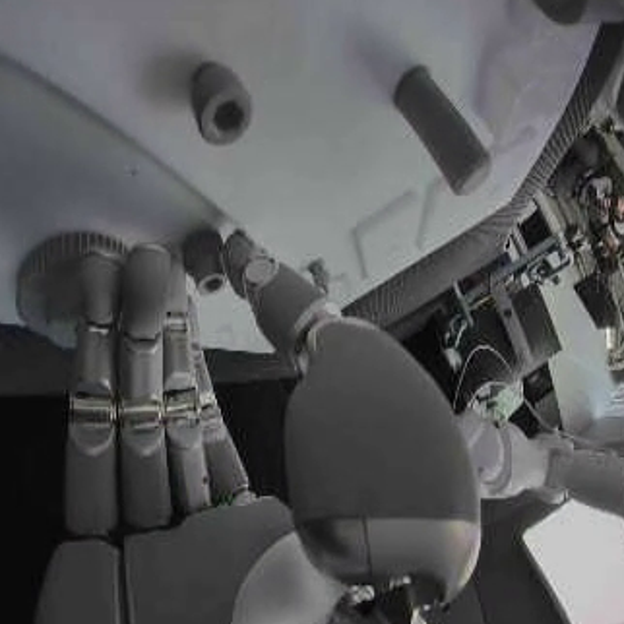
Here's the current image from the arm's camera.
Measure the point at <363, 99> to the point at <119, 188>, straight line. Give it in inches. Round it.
It comes to 4 in.
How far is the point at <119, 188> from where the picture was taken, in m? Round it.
0.07 m from the camera.
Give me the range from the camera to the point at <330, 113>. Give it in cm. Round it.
9 cm, roughly.
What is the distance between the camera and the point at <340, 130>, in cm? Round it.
10 cm or so.
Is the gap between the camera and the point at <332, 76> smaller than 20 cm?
Yes.
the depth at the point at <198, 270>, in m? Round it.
The point at <198, 270> sits about 0.11 m away.
